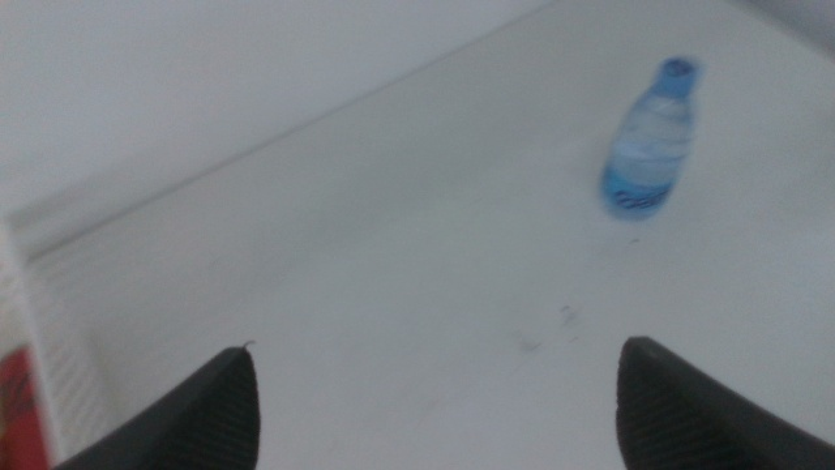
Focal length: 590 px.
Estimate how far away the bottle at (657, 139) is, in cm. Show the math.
Actual size: about 6.0 cm
Opposite edges: (621, 124), (687, 152)
Apparent size = sqrt((687 - 621)^2 + (152 - 124)^2) = 72 px
Depth = focal length * actual size / apparent size = 590 * 6.0 / 72 = 49.2 cm
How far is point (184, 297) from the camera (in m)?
0.570
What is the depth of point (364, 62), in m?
0.672
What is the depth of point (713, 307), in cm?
52.2
